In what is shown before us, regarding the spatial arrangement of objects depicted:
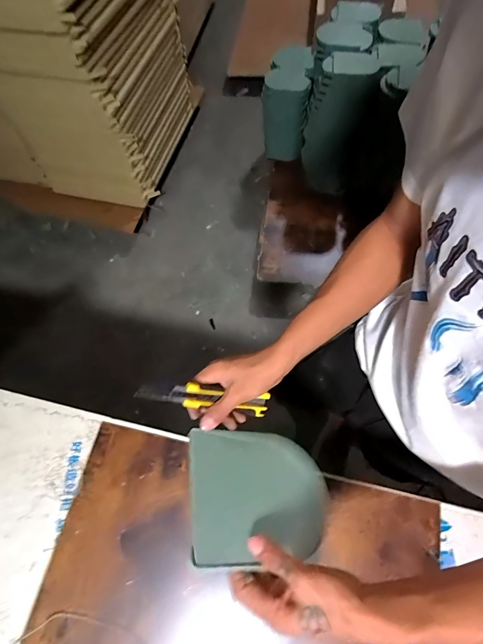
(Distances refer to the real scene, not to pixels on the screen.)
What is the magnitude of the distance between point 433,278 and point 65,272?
1.940 m

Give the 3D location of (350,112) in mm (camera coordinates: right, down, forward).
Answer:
(474, -911, 1457)

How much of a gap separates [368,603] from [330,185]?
1.656 metres

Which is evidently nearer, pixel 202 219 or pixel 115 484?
pixel 115 484

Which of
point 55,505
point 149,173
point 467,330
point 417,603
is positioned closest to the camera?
point 467,330

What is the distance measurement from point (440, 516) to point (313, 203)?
1.435 metres

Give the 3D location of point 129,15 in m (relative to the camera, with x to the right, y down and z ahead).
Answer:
(-0.513, -1.407, 1.533)

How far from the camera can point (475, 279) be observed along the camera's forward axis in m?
0.235

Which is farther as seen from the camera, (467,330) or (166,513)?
(166,513)

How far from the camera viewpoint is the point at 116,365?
1.457 metres

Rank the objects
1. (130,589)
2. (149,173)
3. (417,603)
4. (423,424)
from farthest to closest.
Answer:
(149,173), (130,589), (423,424), (417,603)

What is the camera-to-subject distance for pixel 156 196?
1869 millimetres

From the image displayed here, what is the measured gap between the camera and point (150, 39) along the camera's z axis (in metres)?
1.699

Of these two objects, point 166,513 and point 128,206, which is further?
point 128,206

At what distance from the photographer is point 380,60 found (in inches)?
53.70

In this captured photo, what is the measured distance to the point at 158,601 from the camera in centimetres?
48.9

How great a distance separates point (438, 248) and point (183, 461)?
48.7cm

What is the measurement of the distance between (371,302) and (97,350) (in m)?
1.271

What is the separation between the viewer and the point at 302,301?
1.589m

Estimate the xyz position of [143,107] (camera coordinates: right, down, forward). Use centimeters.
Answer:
(-50.5, -110.0, 171.9)

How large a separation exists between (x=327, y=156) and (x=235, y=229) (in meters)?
0.598

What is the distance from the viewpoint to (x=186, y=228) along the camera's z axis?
185.8cm

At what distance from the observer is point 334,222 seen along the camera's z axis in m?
1.615
